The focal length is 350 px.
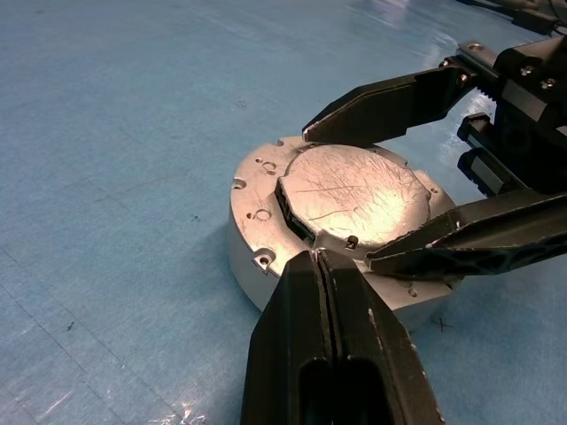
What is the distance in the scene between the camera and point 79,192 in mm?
144

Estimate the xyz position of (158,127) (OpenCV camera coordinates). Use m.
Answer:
(-0.067, -0.047, 0.183)

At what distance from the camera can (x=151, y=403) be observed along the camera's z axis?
3.89 inches

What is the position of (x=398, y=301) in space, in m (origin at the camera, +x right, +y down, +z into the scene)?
(0.034, 0.026, 0.105)

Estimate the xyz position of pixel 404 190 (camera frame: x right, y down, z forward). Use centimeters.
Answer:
(4.4, -1.0, 12.8)

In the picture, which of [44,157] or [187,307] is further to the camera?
[44,157]

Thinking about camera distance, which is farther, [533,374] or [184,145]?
[184,145]

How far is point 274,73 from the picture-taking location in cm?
25.6

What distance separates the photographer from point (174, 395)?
0.334 ft

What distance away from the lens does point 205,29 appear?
0.284 m

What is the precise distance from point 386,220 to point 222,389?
0.245 feet

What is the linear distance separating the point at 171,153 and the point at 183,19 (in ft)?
0.585

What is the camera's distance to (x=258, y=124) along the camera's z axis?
20.7cm

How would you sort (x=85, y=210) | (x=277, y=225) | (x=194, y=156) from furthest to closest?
(x=194, y=156) → (x=85, y=210) → (x=277, y=225)

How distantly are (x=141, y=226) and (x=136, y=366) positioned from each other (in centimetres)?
5.6

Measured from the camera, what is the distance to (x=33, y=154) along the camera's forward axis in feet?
0.498

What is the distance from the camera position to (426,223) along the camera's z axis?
0.109 metres

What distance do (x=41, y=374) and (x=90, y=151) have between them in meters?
0.101

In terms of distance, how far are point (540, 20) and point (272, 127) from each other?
0.640m

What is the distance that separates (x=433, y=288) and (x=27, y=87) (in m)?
0.219

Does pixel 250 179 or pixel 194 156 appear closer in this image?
pixel 250 179

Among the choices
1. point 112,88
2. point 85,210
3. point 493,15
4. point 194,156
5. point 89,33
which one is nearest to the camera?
point 85,210

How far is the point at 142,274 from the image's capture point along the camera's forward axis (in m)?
0.126
